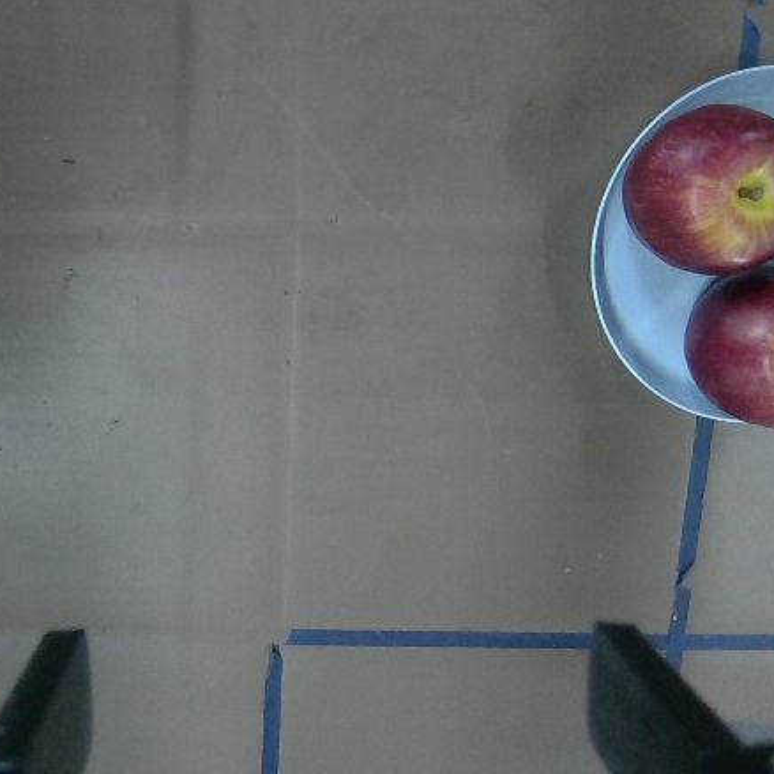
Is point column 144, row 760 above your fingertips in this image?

no

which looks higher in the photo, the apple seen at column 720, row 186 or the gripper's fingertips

the apple seen at column 720, row 186

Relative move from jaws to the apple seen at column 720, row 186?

18.4 centimeters to the right, 11.0 centimeters up and 21.7 centimeters forward

